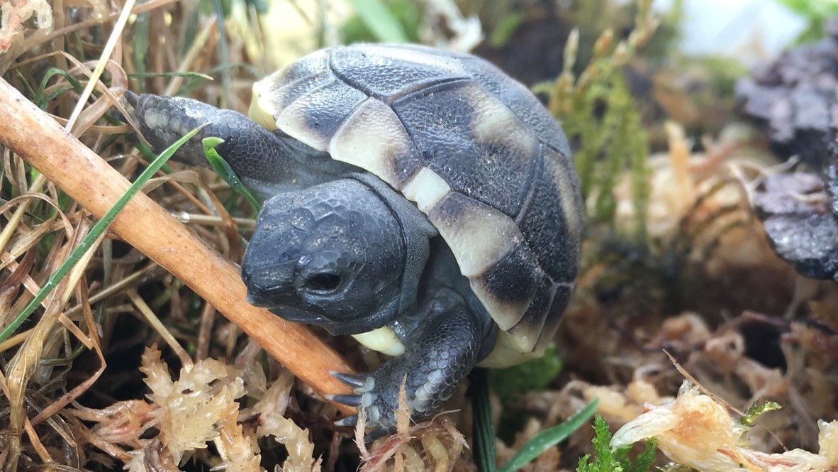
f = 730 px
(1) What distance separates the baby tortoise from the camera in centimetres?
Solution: 6.3
